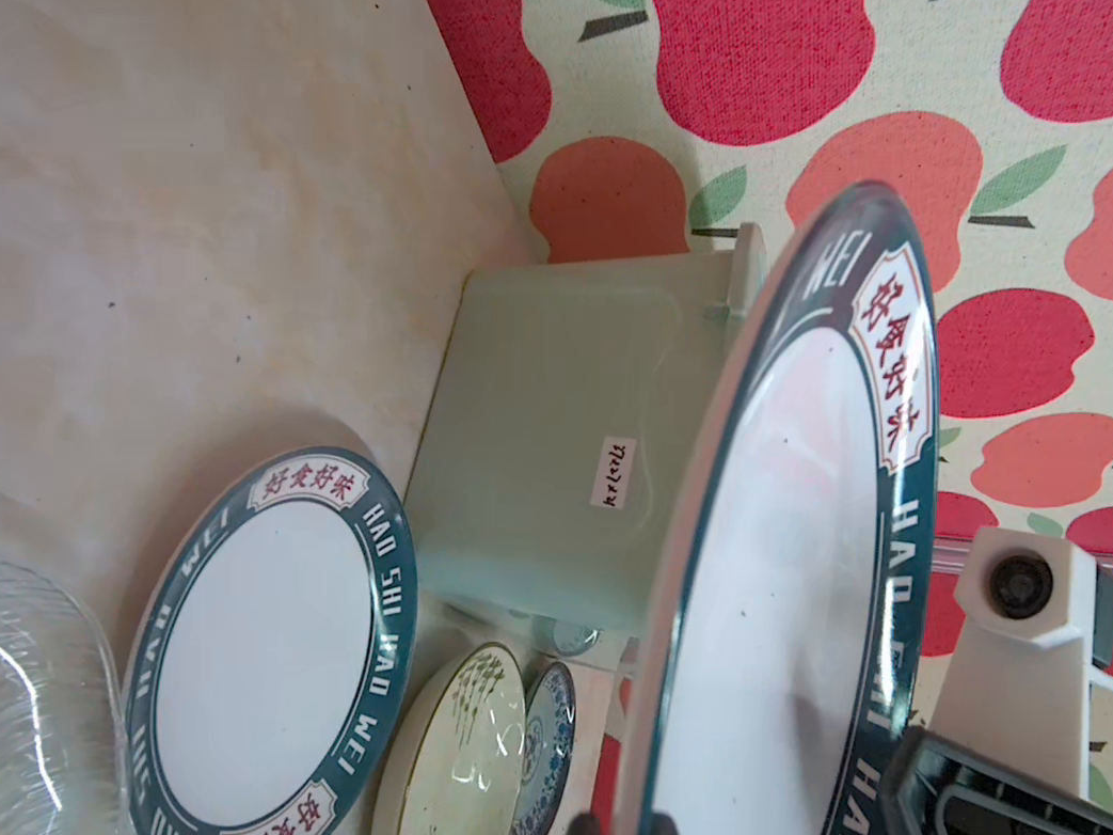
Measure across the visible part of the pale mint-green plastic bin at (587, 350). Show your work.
Real size ≈ 20.5 cm
Edge pixels: (520, 613), (621, 260)
Size in pixels = √((621 - 520)² + (613 - 260)²) = 367 px
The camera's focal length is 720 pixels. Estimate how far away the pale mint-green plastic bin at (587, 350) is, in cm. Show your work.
Distance = focal length · real size / size in pixels = 720 · 20.5 / 367 = 40.2 cm
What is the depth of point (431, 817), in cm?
47.0
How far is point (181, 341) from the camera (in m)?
0.27
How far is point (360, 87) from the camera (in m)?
0.36
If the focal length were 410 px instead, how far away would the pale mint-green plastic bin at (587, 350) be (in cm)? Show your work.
Distance = focal length · real size / size in pixels = 410 · 20.5 / 367 = 22.9 cm
